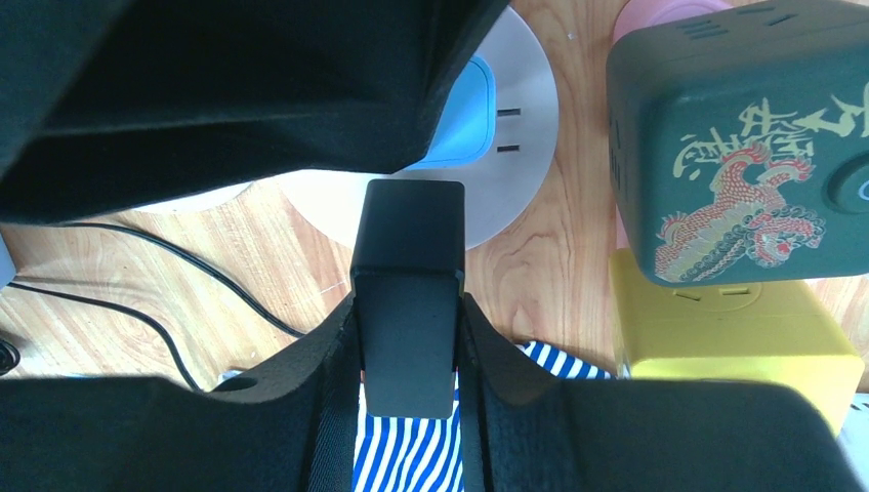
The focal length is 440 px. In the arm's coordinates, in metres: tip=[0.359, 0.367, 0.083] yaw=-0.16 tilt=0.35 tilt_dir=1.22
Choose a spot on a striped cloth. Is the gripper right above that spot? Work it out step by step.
Striped cloth: pixel (406, 455)
Spot straight below the gripper: (412, 301)
Offset right in the image ≈ -0.006 m
Offset up in the image ≈ -0.161 m
Image right, in the arm's axes = (cos(yaw), sin(yaw)) = (cos(-0.16), sin(-0.16)) = (0.987, -0.159)
Image up, in the arm's axes = (-sin(yaw), cos(yaw)) = (0.159, 0.987)
Move = offset right × image right + offset up × image up = -0.006 × (0.987, -0.159) + (-0.161) × (0.159, 0.987) = (-0.032, -0.158) m
New position = tip + move = (0.359, 0.367) + (-0.032, -0.158) = (0.327, 0.209) m
Distance to move = √((-0.032)² + (-0.158)²) = 0.161 m
Lined up (within 0.02 m)? 0.161 ≥ 0.02, so no
